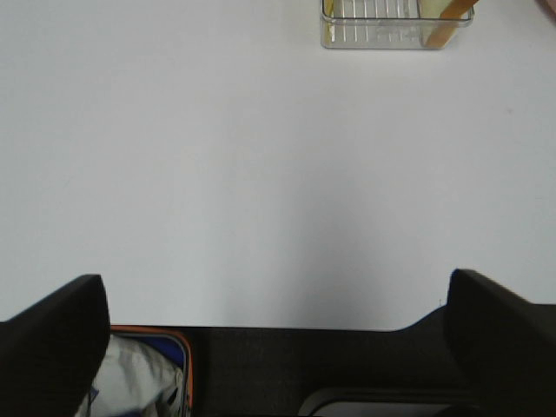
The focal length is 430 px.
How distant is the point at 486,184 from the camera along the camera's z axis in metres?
0.38

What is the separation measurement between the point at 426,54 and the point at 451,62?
2.4 cm

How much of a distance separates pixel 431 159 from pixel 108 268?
0.958 feet

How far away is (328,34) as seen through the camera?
398mm

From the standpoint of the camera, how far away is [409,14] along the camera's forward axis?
43.0cm

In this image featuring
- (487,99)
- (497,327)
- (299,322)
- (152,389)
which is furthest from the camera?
(152,389)

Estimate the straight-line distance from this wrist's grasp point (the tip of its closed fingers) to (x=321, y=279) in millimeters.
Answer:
238

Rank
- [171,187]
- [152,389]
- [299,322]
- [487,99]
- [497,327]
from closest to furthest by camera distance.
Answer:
[497,327]
[299,322]
[171,187]
[487,99]
[152,389]

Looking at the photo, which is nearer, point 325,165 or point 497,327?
point 497,327

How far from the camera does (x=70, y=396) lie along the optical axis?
10.1 centimetres

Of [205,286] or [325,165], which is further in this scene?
[325,165]

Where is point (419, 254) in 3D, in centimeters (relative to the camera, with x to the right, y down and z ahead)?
(12.0, 5.4, 36.1)

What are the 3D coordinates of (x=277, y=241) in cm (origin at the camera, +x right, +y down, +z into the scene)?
(0.1, 4.4, 35.9)

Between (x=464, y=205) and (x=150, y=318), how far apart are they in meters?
0.28

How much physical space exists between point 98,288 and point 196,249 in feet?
0.80

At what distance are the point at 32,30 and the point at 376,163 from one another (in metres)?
0.35

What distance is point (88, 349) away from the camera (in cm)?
10.8

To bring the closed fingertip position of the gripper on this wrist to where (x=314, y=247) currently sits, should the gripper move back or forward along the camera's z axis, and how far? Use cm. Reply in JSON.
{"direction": "forward", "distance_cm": 23.8}

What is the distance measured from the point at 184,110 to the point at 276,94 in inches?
3.40

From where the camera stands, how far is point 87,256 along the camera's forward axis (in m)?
0.35

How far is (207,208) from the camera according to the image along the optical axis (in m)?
0.37

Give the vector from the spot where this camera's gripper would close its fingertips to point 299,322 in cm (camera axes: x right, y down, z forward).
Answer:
(1.8, 7.4, 22.1)

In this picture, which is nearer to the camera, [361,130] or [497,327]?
[497,327]

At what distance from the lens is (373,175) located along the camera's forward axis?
37.9cm

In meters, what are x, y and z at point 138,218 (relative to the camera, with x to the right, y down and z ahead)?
(-0.116, 0.024, 0.362)

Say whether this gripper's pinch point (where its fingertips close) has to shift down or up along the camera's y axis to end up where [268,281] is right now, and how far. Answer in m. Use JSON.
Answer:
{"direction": "down", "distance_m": 0.043}

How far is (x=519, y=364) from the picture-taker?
9.0 centimetres
